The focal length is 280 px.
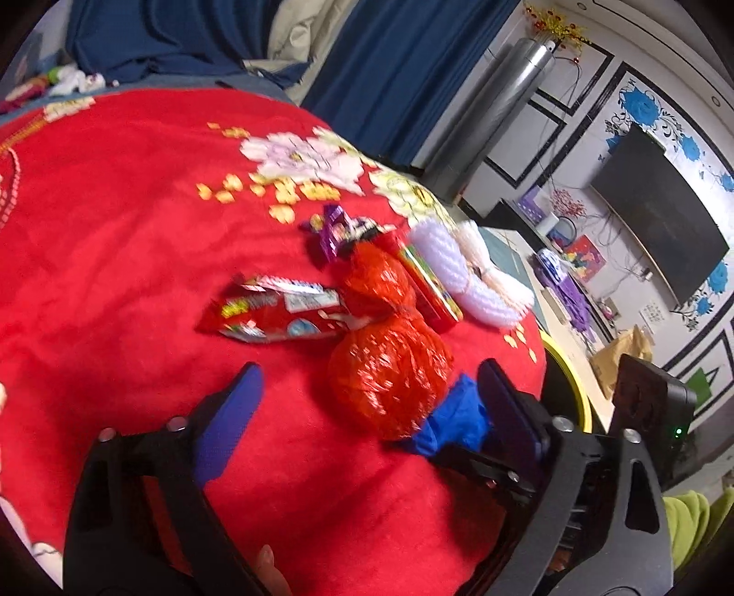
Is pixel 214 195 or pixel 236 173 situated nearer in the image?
pixel 214 195

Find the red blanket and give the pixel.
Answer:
(114, 238)

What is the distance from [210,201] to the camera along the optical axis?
0.198 metres

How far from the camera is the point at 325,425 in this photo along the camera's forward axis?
136mm

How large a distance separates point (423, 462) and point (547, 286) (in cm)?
112.5

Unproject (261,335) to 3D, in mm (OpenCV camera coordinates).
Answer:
(-55, 23, 140)

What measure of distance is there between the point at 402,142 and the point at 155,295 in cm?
229.6

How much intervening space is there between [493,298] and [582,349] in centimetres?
97.2

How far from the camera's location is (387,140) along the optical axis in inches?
79.49

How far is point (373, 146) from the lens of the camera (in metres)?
2.004

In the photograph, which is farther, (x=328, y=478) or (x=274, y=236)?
(x=274, y=236)

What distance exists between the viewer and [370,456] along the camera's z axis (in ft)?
0.451

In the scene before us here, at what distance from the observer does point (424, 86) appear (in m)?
1.696

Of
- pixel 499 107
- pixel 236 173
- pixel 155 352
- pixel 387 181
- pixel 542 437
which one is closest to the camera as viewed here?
pixel 542 437

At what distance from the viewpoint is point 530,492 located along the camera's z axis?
0.333ft

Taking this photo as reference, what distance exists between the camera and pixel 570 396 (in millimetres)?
479

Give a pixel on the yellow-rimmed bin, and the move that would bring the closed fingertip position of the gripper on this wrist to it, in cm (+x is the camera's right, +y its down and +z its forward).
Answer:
(566, 381), offset (45.3, 16.7, 36.9)

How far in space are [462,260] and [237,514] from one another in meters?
0.252

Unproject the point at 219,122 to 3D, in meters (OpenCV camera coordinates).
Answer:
(-0.208, -0.240, 0.307)
